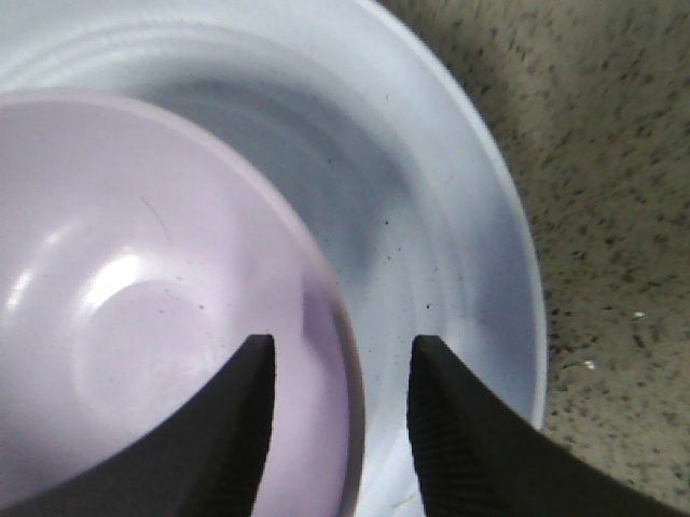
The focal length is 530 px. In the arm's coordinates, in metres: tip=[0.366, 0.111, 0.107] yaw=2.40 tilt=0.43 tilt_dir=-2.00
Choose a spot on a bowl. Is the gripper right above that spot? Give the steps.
Bowl: at (152, 252)
Where the gripper would land: (345, 373)
Gap right in the image ≈ -0.063 m
Gap up in the image ≈ 0.027 m
Image right, in the arm's axes = (cos(yaw), sin(yaw)) = (cos(2.40), sin(2.40)) = (-0.737, 0.675)
Image up, in the arm's axes = (-sin(yaw), cos(yaw)) = (-0.675, -0.737)
Move = gap right × image right + gap up × image up = -0.063 × (-0.737, 0.675) + 0.027 × (-0.675, -0.737) = (0.028, -0.062) m
Target = tip + move = (0.366, 0.111) + (0.028, -0.062) = (0.394, 0.049) m
Distance to move = √(0.028² + (-0.062)²) = 0.068 m
Lined up (within 0.02 m)? 0.068 ≥ 0.02, so no
